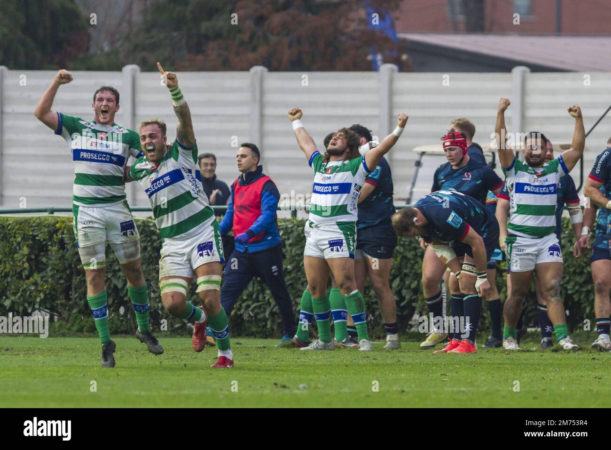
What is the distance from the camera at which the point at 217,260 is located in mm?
9086

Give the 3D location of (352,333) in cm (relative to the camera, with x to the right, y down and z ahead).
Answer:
(49, 115, 1186)

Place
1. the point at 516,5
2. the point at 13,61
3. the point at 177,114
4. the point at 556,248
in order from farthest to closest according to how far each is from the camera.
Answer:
the point at 516,5 > the point at 13,61 > the point at 556,248 > the point at 177,114

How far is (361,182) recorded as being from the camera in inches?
424

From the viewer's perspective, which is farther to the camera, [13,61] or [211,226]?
[13,61]

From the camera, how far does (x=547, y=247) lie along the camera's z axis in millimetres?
11133

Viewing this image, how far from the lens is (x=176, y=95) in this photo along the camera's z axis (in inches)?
344

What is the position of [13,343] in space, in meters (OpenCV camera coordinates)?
(-3.18, 1.29, 12.23)

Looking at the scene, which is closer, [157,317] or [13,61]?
[157,317]

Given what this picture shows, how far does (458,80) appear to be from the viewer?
20.2 meters

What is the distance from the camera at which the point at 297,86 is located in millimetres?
20547

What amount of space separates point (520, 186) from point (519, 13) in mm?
48997

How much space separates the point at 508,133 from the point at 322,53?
11.5 metres

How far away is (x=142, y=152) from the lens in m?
9.80

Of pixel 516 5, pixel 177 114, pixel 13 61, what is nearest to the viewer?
pixel 177 114

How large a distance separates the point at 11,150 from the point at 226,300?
418 inches

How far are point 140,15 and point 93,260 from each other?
1065 inches

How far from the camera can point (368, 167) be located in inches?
415

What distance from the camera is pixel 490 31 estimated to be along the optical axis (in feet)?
160

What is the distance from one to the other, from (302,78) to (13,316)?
8.33 meters

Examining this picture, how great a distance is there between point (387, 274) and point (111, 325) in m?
4.05

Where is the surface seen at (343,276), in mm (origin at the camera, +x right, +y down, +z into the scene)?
(367, 499, 10875)

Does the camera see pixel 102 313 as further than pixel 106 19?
No
